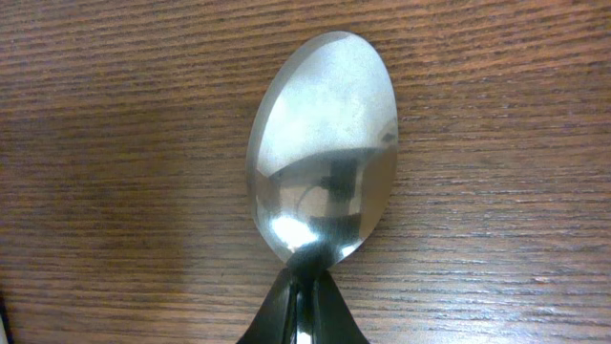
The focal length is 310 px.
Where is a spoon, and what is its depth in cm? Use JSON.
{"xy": [321, 156], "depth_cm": 8.4}
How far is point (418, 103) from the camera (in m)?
0.088
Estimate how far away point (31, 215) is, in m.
0.112
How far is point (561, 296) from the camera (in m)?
0.088
